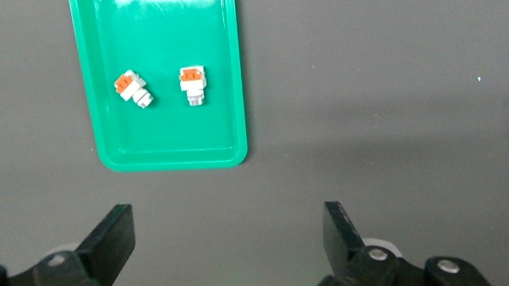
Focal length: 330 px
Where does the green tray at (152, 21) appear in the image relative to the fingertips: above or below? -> above
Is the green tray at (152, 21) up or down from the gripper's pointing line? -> up
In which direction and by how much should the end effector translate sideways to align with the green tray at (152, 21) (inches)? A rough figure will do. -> left: 6 in
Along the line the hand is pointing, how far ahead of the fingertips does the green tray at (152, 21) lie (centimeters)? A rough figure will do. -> 39 cm
